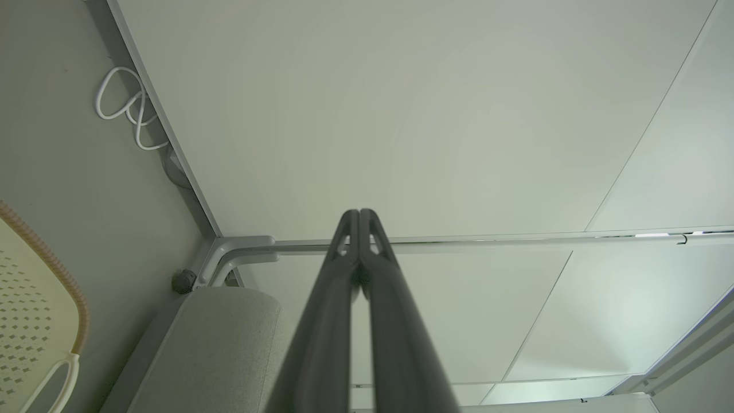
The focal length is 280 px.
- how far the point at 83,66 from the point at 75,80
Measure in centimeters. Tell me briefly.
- 3.9 centimeters or so.
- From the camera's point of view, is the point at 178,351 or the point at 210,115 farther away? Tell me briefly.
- The point at 210,115, it's more distant.
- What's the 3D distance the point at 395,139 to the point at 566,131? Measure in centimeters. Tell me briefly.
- Straight line: 42.2 centimeters.
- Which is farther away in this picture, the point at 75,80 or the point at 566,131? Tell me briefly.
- That would be the point at 566,131.
